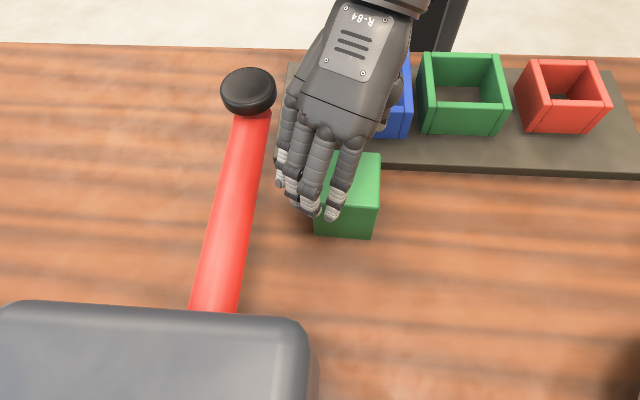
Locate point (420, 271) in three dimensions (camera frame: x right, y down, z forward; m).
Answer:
(0.100, 0.071, 0.354)

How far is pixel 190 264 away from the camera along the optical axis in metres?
0.364

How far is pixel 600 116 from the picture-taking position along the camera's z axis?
375mm

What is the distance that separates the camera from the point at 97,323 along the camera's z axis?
0.537 feet

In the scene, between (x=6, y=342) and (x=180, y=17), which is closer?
(x=6, y=342)

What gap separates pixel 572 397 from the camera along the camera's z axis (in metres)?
0.298

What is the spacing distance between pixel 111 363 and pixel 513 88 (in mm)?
479

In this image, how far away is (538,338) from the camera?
32.1 cm

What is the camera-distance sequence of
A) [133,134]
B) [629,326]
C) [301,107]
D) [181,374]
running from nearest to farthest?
[181,374] → [301,107] → [629,326] → [133,134]

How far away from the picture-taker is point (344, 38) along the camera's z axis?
208 mm

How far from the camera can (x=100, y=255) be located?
37.1cm

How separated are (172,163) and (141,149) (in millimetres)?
48

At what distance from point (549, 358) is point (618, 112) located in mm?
309

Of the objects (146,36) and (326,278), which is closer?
(326,278)

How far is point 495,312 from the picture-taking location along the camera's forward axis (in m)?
0.333

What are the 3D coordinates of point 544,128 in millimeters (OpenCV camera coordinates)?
(251, -80, 397)

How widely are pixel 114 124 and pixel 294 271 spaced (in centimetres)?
30.9

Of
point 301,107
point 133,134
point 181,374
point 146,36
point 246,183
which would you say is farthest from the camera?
point 146,36

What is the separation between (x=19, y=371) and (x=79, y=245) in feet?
0.845

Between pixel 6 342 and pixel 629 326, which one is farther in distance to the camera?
pixel 629 326

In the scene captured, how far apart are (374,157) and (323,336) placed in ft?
0.564

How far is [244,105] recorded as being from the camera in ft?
1.028

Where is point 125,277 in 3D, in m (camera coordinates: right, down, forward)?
(-0.197, 0.078, 0.359)
